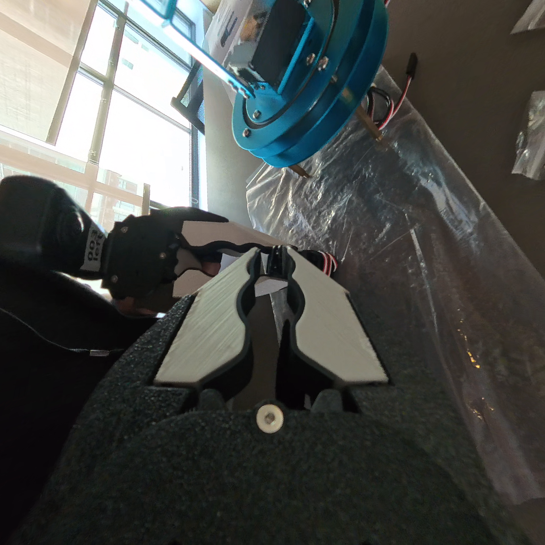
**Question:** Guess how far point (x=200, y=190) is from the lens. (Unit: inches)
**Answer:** ~96.0 inches

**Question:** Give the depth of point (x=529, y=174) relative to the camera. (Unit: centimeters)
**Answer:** ~11.2 centimeters

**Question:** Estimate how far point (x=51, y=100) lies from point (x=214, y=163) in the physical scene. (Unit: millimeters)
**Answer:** ~2337 millimeters

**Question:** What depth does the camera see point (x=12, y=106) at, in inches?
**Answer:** ~61.4 inches

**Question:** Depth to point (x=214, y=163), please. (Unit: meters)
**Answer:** ~0.398 meters

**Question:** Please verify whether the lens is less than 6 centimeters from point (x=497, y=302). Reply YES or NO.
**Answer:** NO

